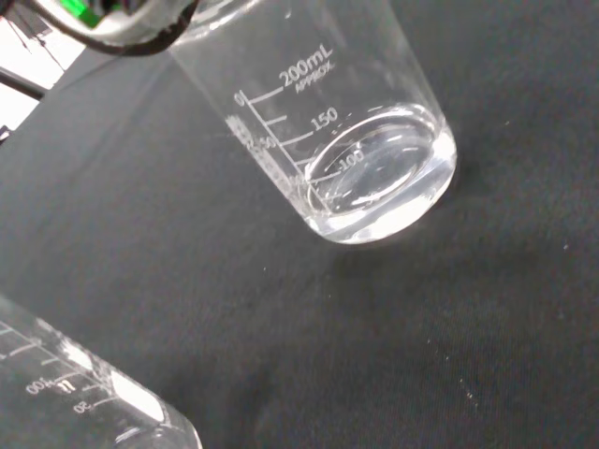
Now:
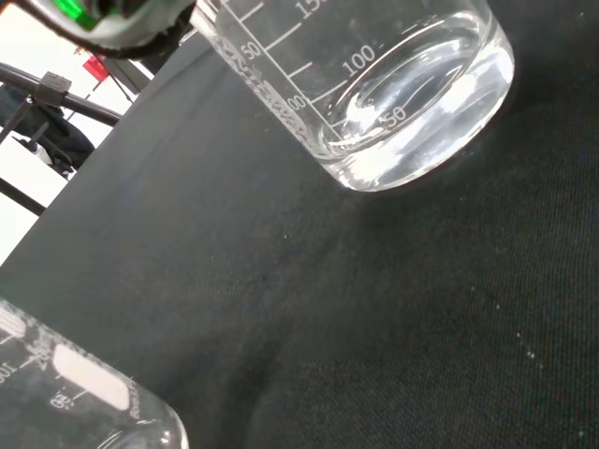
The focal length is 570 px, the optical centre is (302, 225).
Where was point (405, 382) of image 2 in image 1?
[381, 407]
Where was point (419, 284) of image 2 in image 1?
[387, 332]
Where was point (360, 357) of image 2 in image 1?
[344, 385]
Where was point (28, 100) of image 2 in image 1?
out of view
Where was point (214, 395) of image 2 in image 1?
[217, 405]
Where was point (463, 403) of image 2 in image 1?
[425, 426]
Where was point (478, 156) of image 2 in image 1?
[428, 231]
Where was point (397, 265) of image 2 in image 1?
[368, 313]
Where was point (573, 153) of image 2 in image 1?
[497, 245]
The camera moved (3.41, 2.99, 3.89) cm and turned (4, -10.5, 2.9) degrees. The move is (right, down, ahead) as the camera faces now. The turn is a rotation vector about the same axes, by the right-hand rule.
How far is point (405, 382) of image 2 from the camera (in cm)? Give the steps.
Match in image 1: (381, 407)
Lens distortion: small
Corrected for the turn = (381, 407) rotated by (-4, 10.5, -2.9) degrees = (506, 454)
Disparity in x = 506 − 405 = 101 px
Pixels from centre = 506 − 302 = 204 px
Depth = (focal length × move right − pixels from centre × move ahead) / disparity = (570 × 3.41 − 204 × 3.89) / 101 = (1943.7 − 793.56) / 101 = 1150.14 / 101 = 11.4 cm
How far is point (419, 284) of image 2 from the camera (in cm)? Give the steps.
Match in image 1: (387, 332)
Lens distortion: small
Corrected for the turn = (387, 332) rotated by (-4, 10.5, -2.9) degrees = (507, 373)
Disparity in y = 373 − 284 = 89 px
Pixels from centre = 373 − 225 = 148 px
Depth = (focal length × move down − pixels from centre × move ahead) / disparity = (570 × 2.99 − 148 × 3.89) / 89 = (1704.3 − 575.72) / 89 = 1128.58 / 89 = 12.7 cm
